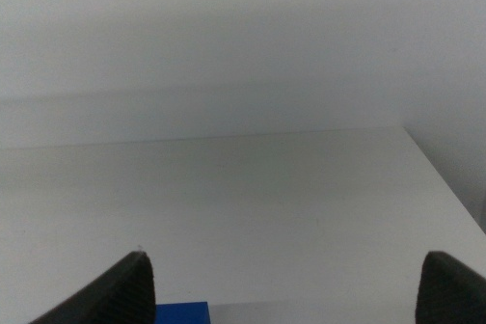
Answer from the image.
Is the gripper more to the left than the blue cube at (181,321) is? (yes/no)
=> no
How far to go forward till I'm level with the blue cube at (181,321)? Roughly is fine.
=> Something like 0.12 m.
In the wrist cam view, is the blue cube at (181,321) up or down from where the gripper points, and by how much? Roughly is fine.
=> Looks like 0.11 m down.
